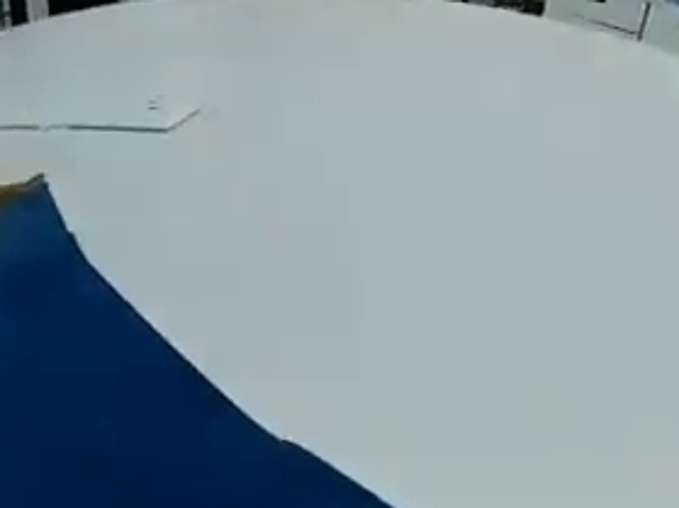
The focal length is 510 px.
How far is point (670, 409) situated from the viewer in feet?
0.540

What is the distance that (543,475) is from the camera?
0.489ft

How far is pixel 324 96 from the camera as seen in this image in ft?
1.373

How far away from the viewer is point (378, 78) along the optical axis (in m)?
0.453

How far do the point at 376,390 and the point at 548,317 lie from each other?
85mm

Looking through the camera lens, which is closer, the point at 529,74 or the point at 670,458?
the point at 670,458

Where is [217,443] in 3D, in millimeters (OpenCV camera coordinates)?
(-42, 60, 158)

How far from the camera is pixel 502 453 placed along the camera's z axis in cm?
15.7

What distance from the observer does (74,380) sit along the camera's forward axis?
0.601ft

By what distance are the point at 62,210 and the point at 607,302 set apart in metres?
0.322

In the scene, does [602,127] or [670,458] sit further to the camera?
[602,127]

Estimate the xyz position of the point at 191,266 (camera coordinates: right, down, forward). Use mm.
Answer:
(-73, 4, 245)

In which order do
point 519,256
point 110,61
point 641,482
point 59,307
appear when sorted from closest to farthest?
point 641,482
point 59,307
point 519,256
point 110,61

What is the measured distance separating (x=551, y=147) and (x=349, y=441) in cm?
27.4

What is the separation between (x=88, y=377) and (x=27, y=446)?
0.123 ft

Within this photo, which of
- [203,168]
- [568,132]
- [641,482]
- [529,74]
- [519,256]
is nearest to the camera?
[641,482]

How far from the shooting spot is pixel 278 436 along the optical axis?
16.7 centimetres

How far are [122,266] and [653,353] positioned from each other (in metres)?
0.256

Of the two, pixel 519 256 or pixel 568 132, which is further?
pixel 568 132

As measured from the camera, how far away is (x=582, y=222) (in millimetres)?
267

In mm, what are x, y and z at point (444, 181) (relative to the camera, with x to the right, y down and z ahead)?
(61, -44, 301)

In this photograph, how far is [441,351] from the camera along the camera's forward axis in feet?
0.641

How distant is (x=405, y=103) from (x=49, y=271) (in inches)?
11.38
